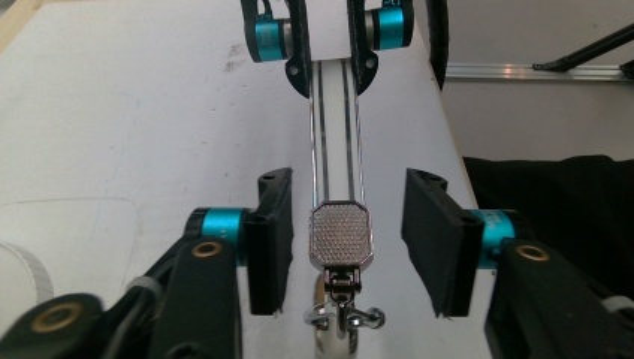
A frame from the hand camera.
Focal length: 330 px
the spot at pixel [513, 33] to the spot at pixel [156, 114] straight line (meters) = 1.394
the spot at pixel [51, 180] distance from lens (meters) = 0.284
distance from camera to the spot at pixel [129, 229] (meters) = 0.254
straight-line distance the spot at pixel [450, 231] to the spot at pixel [51, 180] (meters) = 0.337
the spot at pixel [129, 229] / the spot at pixel [210, 181] distance (meters) = 0.071
